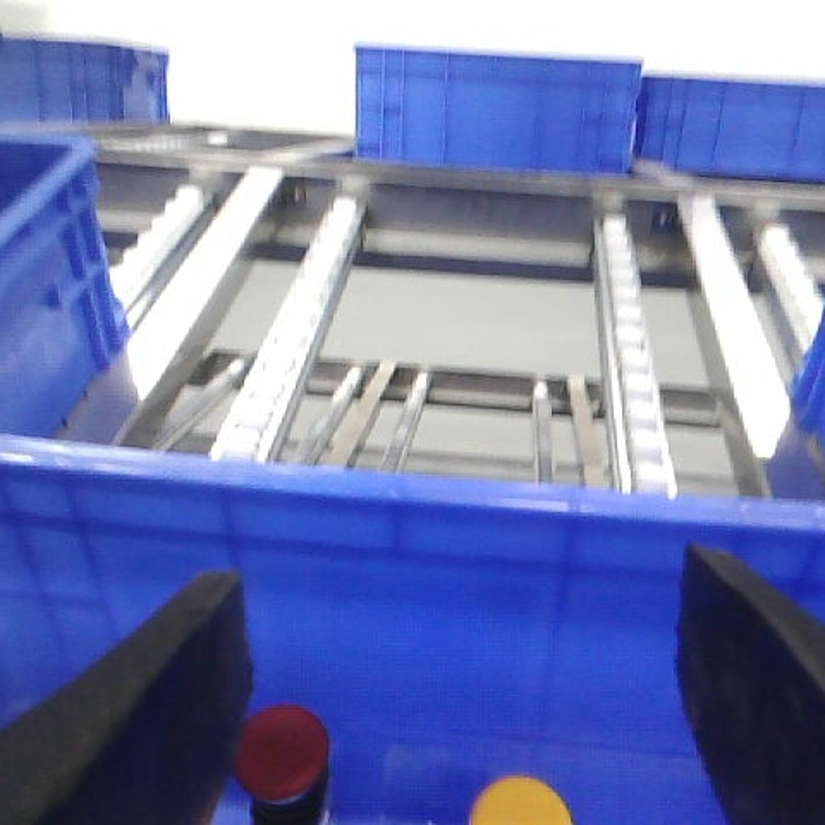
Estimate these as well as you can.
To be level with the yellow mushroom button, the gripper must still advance 141 mm.
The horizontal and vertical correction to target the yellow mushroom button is 23 mm right and 179 mm down.
